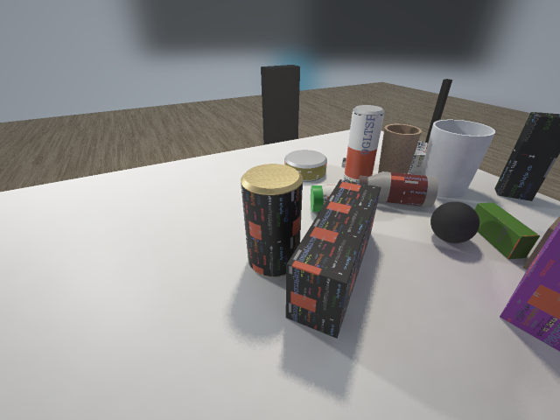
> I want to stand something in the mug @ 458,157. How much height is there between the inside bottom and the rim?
roughly 106 millimeters
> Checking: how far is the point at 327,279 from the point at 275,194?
roughly 93 millimeters
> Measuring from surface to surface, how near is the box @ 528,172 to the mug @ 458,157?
roughly 44 millimeters
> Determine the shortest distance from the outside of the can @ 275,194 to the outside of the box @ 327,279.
roughly 16 millimeters
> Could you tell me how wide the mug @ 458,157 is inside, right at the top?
roughly 83 millimeters
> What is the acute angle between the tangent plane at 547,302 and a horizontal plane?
roughly 90 degrees
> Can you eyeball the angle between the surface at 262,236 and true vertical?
roughly 0 degrees
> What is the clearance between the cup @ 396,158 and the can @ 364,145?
roughly 10 millimeters
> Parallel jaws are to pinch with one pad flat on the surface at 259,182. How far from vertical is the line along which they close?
roughly 1 degree
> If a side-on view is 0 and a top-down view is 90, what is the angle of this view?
roughly 34 degrees
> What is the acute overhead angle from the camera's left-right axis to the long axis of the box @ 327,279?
roughly 65 degrees
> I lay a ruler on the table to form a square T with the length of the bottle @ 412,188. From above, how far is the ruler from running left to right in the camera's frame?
roughly 76 degrees
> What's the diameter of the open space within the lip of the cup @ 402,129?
roughly 54 millimeters
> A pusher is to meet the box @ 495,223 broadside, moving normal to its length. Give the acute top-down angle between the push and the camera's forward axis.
roughly 85 degrees
